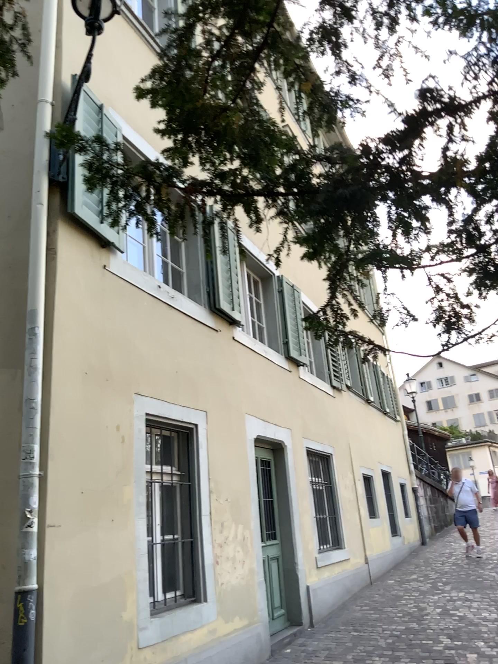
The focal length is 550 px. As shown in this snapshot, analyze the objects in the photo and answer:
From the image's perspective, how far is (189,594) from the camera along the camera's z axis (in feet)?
14.9

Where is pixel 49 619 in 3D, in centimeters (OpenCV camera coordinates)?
(-110, 159, 304)

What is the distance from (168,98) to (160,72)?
80 millimetres

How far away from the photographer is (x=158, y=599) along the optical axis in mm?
4121

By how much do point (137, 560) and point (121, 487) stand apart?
1.67 ft

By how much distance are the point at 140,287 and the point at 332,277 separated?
2.95 metres

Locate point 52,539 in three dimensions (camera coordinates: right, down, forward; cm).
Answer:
(-114, 120, 317)

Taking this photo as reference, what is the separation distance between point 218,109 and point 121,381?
2552 mm

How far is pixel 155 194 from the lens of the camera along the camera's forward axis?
1838 millimetres

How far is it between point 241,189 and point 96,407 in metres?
2.45

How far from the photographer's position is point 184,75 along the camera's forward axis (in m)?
1.80

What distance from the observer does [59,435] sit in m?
3.39

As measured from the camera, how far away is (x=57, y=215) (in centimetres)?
376

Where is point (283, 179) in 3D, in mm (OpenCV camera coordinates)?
(102, -470, 1716)

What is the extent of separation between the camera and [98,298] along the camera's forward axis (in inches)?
161

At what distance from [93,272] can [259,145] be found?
2433mm

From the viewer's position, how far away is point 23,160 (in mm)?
3836

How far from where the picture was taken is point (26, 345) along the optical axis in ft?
11.5
